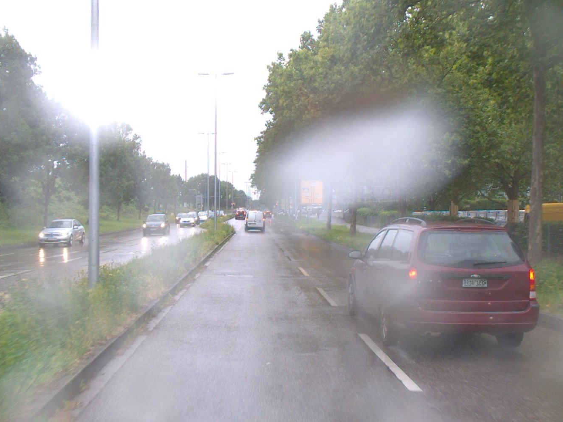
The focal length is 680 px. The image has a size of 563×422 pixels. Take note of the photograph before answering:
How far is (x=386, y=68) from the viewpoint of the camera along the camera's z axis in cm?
3322

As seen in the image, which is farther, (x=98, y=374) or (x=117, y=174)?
(x=117, y=174)

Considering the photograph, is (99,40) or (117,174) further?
(117,174)

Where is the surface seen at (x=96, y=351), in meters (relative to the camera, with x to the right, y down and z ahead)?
(-1.85, 1.35, 6.81)

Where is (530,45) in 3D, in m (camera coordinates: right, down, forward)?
(5.42, -3.45, 15.02)

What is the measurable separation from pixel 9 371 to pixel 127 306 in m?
4.60

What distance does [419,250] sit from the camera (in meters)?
7.23

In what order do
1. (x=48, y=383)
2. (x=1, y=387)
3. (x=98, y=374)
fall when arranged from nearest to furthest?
1. (x=1, y=387)
2. (x=48, y=383)
3. (x=98, y=374)

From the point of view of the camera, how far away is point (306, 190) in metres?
78.9

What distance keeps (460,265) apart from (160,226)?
48.0 meters

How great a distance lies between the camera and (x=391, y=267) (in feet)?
24.3

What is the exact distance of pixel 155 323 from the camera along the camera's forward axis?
31.0ft

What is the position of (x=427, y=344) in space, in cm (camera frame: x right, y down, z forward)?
(154, 134, 722)

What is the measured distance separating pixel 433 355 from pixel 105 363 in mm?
3385

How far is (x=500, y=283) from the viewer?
7095 mm

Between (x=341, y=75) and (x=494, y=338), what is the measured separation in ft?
68.3

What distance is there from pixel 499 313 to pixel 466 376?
2.30 ft

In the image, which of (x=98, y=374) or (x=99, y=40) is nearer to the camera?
(x=98, y=374)

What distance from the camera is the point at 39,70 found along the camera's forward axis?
41.5 metres

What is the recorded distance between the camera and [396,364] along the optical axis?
716cm

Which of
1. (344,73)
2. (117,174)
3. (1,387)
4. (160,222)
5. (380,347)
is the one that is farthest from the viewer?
(117,174)

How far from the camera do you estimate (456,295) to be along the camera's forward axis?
23.2 feet

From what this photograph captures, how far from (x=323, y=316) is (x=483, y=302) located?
11.8ft
